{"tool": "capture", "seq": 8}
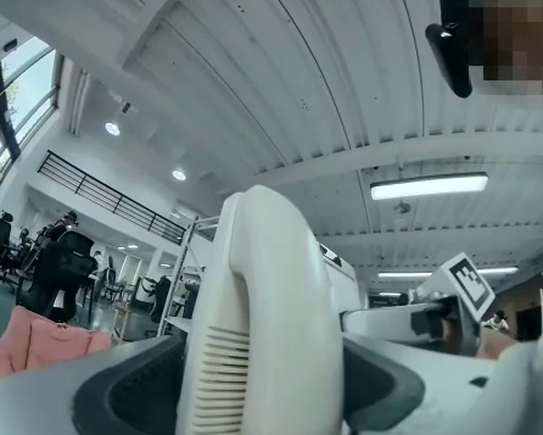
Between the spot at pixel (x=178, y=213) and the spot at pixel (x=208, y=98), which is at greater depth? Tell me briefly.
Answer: The spot at pixel (x=178, y=213), it's more distant.
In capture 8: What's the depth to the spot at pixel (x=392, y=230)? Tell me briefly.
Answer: 290 cm.
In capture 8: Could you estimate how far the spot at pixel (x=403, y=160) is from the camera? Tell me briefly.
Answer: I'd estimate 150 cm.
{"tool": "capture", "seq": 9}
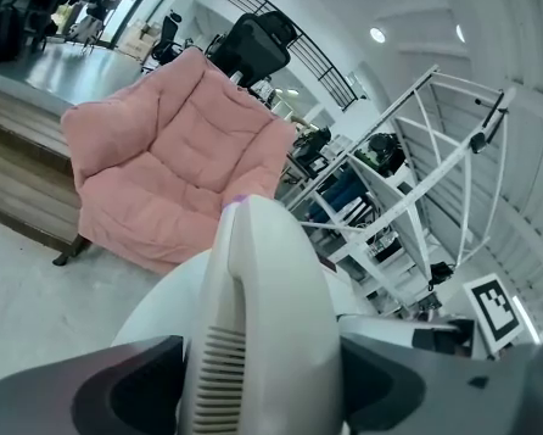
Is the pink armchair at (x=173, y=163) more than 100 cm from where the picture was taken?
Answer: no
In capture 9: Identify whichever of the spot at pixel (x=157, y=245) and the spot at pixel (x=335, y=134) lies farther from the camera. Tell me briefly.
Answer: The spot at pixel (x=335, y=134) is more distant.
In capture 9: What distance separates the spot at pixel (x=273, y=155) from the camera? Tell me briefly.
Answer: Roughly 78 cm.
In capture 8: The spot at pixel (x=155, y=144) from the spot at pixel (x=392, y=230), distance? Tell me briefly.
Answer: About 681 cm, straight-line.
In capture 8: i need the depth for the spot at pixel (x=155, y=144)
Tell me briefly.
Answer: 520 cm or so.
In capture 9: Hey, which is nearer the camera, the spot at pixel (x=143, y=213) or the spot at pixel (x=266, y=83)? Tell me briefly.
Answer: It's the spot at pixel (x=143, y=213).
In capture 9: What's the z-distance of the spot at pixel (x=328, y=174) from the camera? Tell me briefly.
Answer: It's 129 cm away.
